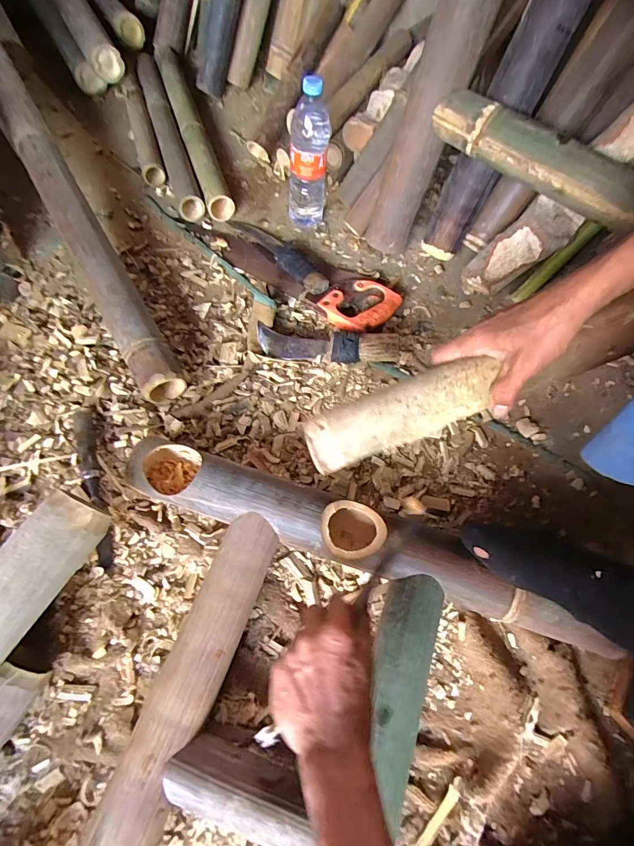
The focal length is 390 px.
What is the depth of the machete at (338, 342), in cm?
63.3
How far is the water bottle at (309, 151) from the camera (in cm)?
71.2
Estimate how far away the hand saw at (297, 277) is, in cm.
72.0
